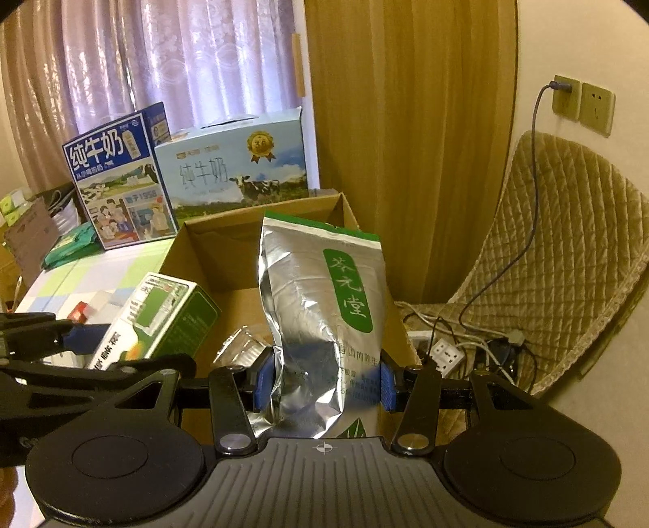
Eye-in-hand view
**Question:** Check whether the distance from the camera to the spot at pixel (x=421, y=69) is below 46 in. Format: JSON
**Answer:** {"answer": true}

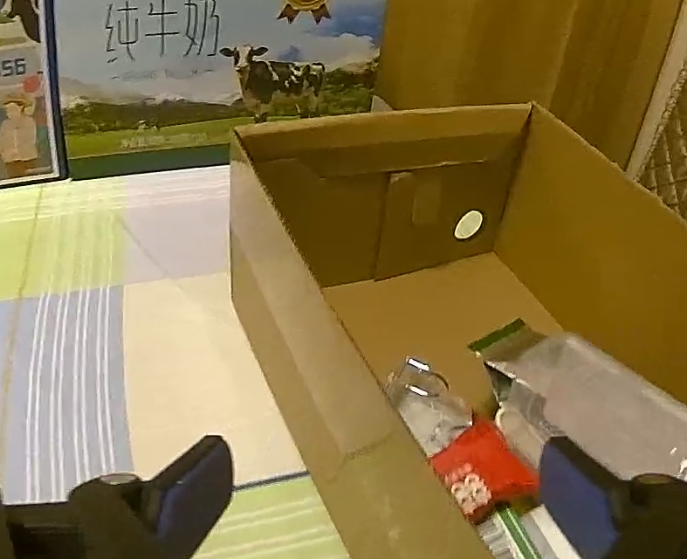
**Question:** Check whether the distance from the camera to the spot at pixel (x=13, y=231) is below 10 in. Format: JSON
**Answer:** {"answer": false}

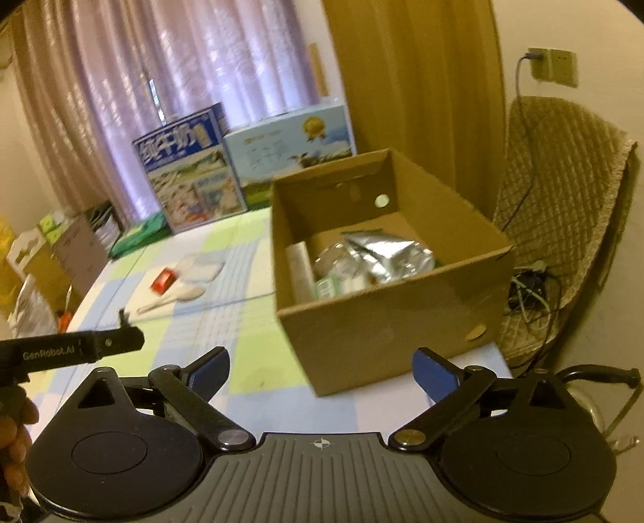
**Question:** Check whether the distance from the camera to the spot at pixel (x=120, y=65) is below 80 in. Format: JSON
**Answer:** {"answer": true}

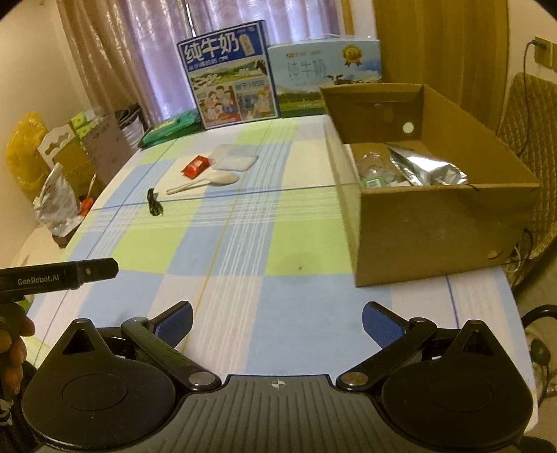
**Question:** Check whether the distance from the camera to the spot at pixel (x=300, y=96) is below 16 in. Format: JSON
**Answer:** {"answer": false}

